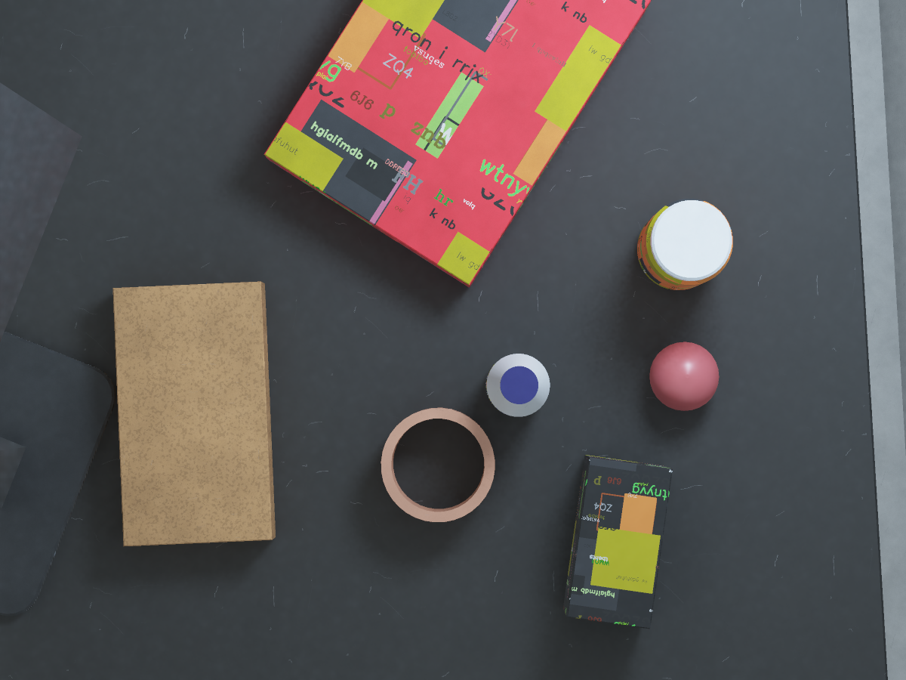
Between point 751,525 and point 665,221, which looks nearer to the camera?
point 665,221

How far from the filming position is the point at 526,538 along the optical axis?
6.607 ft

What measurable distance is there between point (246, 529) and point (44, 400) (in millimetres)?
202

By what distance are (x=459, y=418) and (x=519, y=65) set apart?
0.292 meters

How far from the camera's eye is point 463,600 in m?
2.013

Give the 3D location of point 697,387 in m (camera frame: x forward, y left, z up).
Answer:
(1.962, -0.198, -0.038)

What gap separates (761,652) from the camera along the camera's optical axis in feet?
6.598

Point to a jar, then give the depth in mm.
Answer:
(685, 244), 1890 mm

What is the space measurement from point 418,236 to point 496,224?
0.210ft

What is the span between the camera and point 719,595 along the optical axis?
79.22 inches

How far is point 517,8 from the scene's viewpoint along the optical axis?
1970mm

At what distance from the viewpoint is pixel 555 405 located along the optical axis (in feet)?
6.614

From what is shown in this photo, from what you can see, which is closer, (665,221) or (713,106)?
(665,221)

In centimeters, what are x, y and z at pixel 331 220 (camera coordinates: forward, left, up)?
(202.0, 10.2, 10.0)

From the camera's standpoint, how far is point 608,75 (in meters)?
2.021

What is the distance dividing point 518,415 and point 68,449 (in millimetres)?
381

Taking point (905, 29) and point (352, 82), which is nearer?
point (352, 82)

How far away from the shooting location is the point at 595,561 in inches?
76.21

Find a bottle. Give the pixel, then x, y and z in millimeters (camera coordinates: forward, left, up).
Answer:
[518,384], at (1895, -51, -35)
